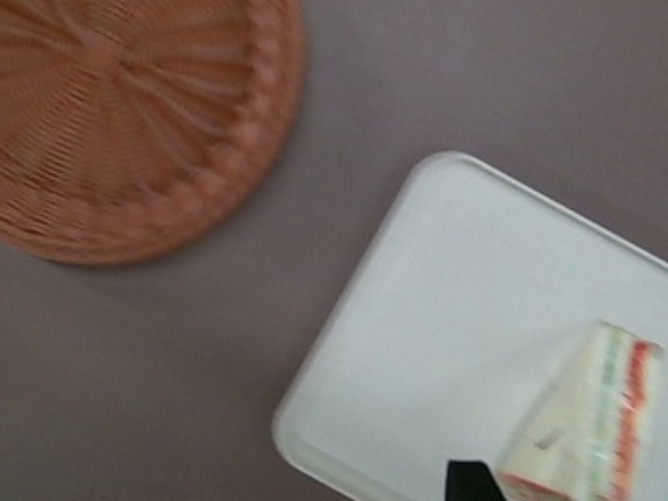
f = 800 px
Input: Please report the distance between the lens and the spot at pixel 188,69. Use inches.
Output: About 22.4 in.
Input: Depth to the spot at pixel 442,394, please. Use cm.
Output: About 60.5 cm.
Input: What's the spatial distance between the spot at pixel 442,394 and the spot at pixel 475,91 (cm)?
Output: About 22.3 cm.
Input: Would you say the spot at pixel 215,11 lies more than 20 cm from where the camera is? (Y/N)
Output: Y.
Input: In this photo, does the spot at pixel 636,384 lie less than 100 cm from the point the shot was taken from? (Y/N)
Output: Y.
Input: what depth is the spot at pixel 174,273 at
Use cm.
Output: About 59.9 cm.
